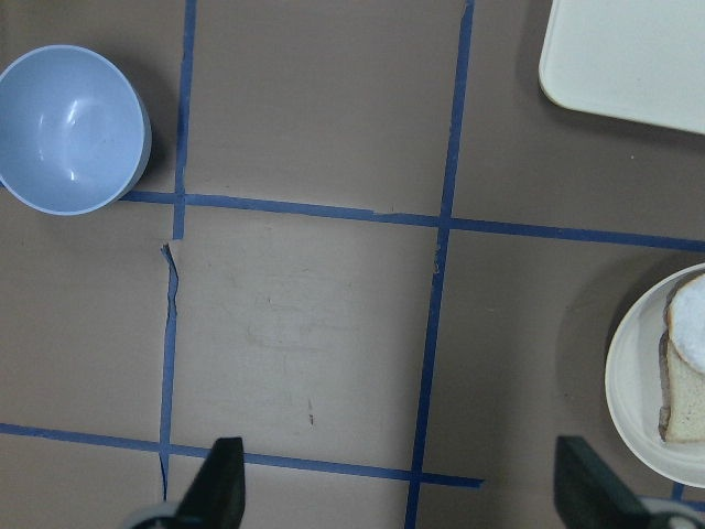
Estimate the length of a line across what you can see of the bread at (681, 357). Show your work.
True size ~ 14.0 cm
Edges: (681, 283), (681, 442)
Size in the image = 442 - 283 = 159 px
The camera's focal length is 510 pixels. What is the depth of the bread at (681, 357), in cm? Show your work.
Distance = focal length * true size / size in the image = 510 * 14.0 / 159 = 44.9 cm
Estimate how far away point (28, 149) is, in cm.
44.2
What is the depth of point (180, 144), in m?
0.462
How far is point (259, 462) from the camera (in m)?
0.488
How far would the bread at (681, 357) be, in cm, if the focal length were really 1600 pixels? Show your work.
Distance = focal length * true size / size in the image = 1600 * 14.0 / 159 = 140.9 cm
